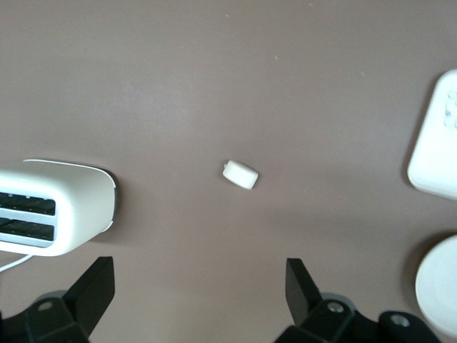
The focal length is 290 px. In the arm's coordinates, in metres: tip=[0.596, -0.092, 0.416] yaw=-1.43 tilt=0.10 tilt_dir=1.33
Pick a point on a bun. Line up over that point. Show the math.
Bun: pixel (240, 174)
Going straight down, the gripper lands at: (232, 185)
Error right in the image ≈ 0.015 m
Error up in the image ≈ 0.023 m
Image right, in the arm's axes = (cos(yaw), sin(yaw)) = (cos(-1.43), sin(-1.43)) = (0.140, -0.990)
Image up, in the arm's axes = (-sin(yaw), cos(yaw)) = (0.990, 0.140)
Move = error right * image right + error up * image up = 0.015 * (0.140, -0.990) + 0.023 * (0.990, 0.140) = (0.025, -0.012) m
New position = tip + move = (0.596, -0.092) + (0.025, -0.012) = (0.621, -0.104) m
Distance to move = sqrt(0.025^2 + (-0.012)^2) = 0.028 m
Lined up to begin with (within 0.02 m)? 0.028 >= 0.02, so no
